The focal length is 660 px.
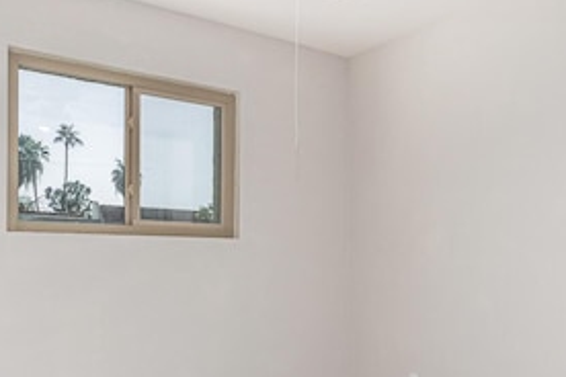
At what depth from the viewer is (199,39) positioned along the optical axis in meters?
4.05

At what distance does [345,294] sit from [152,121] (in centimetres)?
165

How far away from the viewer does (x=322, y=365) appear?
14.2 ft

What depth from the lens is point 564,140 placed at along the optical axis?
3.06m

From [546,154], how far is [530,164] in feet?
0.35

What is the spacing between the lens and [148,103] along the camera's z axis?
13.0 feet

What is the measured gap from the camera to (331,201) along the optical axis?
446 cm

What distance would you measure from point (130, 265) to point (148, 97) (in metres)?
0.95

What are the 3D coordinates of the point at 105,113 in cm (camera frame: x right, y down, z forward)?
(-92, -38, 381)

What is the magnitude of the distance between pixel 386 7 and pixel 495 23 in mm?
599

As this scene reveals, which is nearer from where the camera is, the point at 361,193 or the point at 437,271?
the point at 437,271

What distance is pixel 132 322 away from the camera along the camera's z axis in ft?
12.0

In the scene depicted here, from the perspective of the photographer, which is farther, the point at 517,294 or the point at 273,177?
the point at 273,177

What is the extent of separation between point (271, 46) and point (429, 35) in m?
0.99

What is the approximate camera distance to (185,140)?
4065 millimetres

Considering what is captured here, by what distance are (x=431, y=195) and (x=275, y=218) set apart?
1.00 m

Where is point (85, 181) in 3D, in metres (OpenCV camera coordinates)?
(-1.01, -0.02, 3.71)

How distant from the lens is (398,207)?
4.07 metres

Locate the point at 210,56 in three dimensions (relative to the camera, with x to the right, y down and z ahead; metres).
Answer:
(-0.40, -0.75, 4.08)

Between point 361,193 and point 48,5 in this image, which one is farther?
point 361,193

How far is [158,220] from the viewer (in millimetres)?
3906
